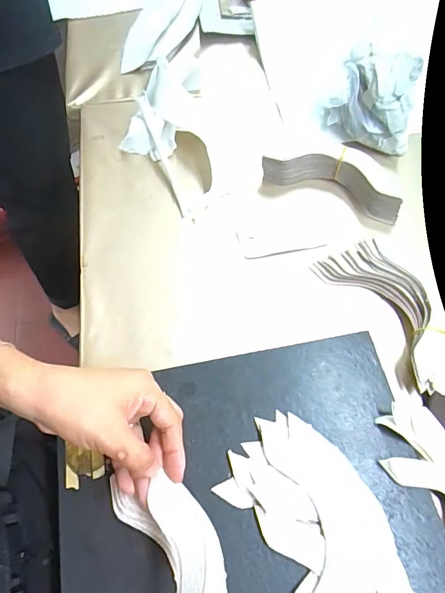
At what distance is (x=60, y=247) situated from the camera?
903mm

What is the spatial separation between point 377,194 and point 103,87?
40.8 cm

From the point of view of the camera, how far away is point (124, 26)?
25.17 inches

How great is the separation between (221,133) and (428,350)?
37.7 cm

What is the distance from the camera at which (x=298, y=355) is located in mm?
393

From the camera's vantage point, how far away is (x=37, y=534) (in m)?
0.35

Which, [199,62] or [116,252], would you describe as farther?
[199,62]

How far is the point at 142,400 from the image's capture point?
295 mm

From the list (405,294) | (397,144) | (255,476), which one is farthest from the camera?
(397,144)

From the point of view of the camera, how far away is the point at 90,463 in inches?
13.66

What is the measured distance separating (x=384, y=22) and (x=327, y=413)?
50.4cm

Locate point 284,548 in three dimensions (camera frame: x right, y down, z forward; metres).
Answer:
(0.049, 0.198, 0.320)

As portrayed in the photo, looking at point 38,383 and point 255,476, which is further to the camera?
point 255,476

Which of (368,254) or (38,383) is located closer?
(38,383)

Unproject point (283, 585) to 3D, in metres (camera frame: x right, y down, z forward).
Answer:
(0.047, 0.221, 0.311)

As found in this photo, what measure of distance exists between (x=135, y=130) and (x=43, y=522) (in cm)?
44.4

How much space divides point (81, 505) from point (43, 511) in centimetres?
5.5

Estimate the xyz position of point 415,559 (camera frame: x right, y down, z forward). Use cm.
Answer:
(15.3, 20.8, 32.1)

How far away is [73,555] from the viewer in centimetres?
31.8

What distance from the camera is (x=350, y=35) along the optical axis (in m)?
0.55

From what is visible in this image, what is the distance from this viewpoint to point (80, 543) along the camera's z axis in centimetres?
32.1

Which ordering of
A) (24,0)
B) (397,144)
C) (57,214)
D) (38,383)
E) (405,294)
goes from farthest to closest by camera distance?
(57,214) > (24,0) > (397,144) > (405,294) > (38,383)

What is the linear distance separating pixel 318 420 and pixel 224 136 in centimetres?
39.0
